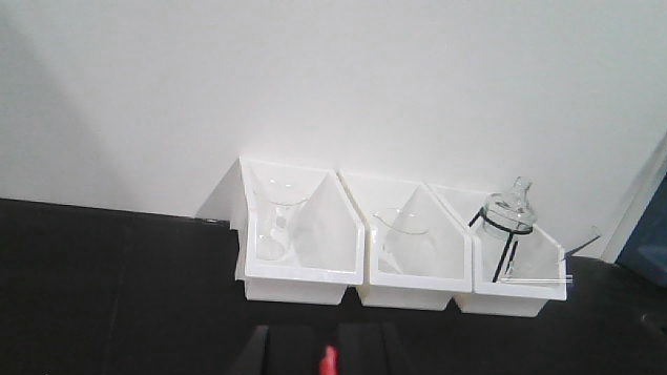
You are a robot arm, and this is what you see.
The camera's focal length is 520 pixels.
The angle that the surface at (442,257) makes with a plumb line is 18 deg.
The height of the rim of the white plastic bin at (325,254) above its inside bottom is 0.108 metres.
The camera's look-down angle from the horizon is 23 deg.
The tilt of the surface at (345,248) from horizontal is 80 deg.
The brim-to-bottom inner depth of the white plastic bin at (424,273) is 0.100 metres.
